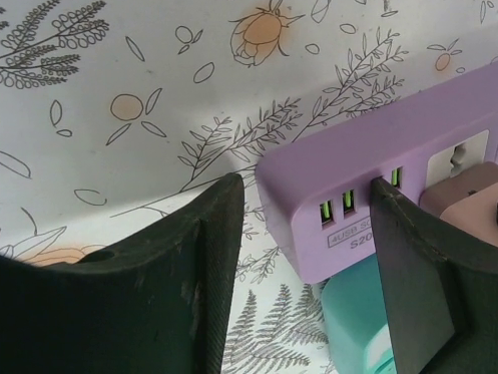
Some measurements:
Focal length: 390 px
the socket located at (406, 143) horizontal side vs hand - right
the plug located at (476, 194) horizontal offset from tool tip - 68 mm to the right
